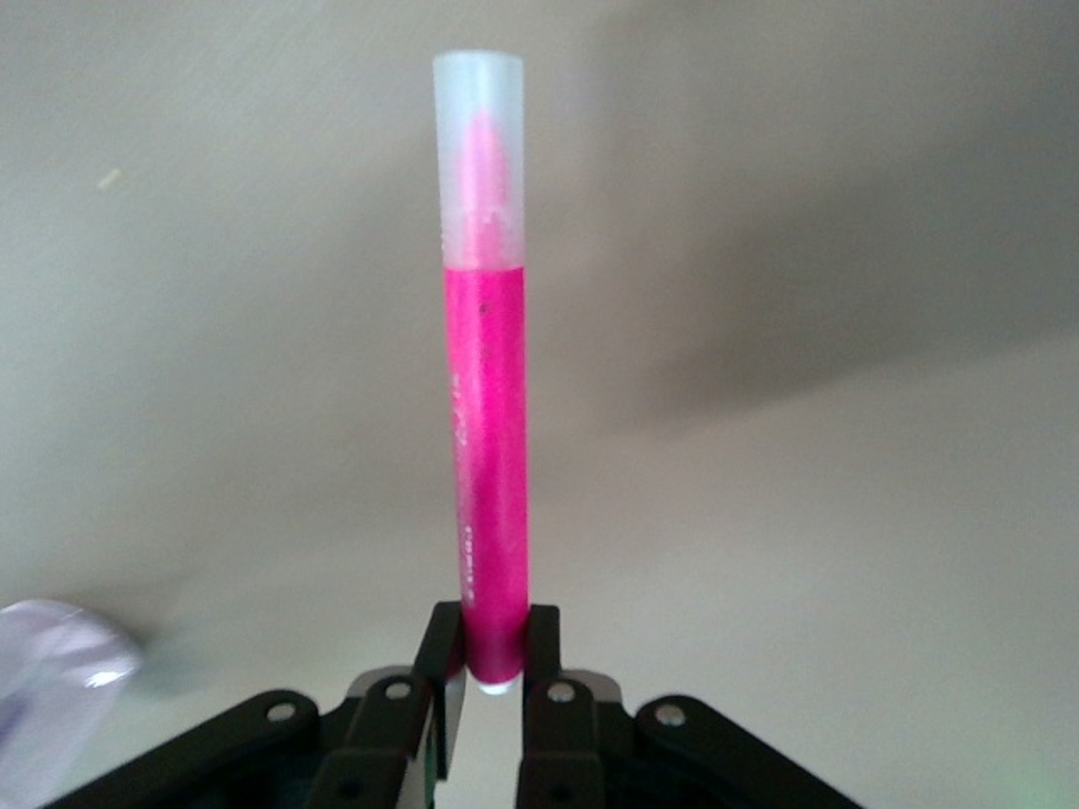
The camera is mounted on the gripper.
the pen actual length: 5.1 in
width of the pen: 0.6 in
camera-to-pen distance: 5.1 in
